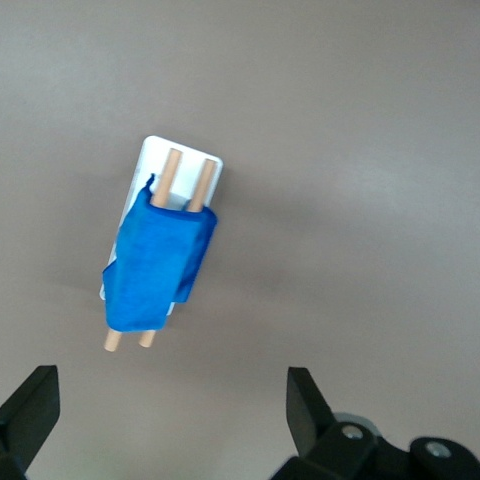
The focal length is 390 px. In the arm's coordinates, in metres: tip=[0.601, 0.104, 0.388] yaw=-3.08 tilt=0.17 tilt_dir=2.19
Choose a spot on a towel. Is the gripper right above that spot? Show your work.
Towel: at (161, 244)
Spot straight below the gripper: (165, 245)
Offset right in the image ≈ -0.004 m
Offset up in the image ≈ 0.002 m
Image right, in the arm's axes = (cos(yaw), sin(yaw)) = (cos(-3.08), sin(-3.08)) = (-0.998, -0.062)
Image up, in the arm's axes = (-sin(yaw), cos(yaw)) = (0.062, -0.998)
Move = offset right × image right + offset up × image up = -0.004 × (-0.998, -0.062) + 0.002 × (0.062, -0.998) = (0.004, -0.002) m
Goal = tip + move = (0.601, 0.104) + (0.004, -0.002) = (0.605, 0.102) m
Distance to move = √(0.004² + (-0.002)²) = 0.004 m
Lined up (within 0.02 m)? 0.004 < 0.02, so yes
